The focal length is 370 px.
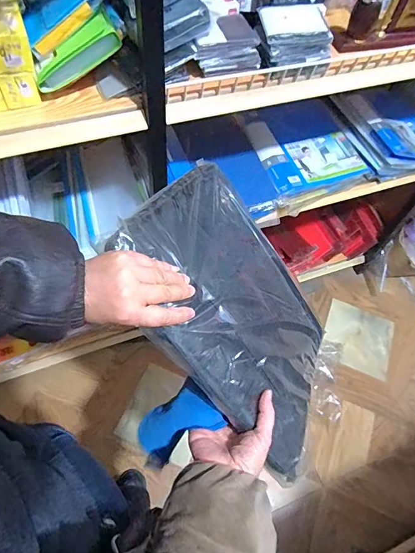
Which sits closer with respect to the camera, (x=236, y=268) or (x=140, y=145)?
(x=236, y=268)

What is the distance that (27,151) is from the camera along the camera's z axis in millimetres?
560

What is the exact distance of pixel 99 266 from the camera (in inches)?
14.53

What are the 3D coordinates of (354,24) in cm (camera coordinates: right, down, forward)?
(26.9, -46.0, 67.9)

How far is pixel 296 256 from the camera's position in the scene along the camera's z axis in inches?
54.59

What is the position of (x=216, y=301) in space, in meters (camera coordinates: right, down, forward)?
(0.010, 0.030, 0.453)

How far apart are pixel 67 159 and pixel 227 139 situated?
1.306ft

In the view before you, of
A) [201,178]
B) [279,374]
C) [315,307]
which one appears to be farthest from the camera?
[315,307]

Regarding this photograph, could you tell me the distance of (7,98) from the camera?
0.552 m

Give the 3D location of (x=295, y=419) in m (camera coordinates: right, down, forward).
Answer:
(0.116, 0.188, 0.493)

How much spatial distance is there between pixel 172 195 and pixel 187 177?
62 millimetres

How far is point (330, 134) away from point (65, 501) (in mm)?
1001

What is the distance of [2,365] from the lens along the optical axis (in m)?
1.166

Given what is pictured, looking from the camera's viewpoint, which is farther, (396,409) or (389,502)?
(396,409)

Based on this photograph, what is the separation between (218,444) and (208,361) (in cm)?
10.4

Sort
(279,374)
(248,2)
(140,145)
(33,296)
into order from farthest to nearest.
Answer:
(140,145), (248,2), (279,374), (33,296)

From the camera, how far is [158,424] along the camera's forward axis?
503 millimetres

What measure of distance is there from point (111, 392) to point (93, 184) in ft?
2.481

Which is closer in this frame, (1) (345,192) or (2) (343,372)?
(1) (345,192)

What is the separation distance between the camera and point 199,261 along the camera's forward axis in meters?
0.466

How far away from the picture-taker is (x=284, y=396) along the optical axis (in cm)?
49.4

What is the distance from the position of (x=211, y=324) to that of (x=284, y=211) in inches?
22.70

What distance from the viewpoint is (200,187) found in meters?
0.547
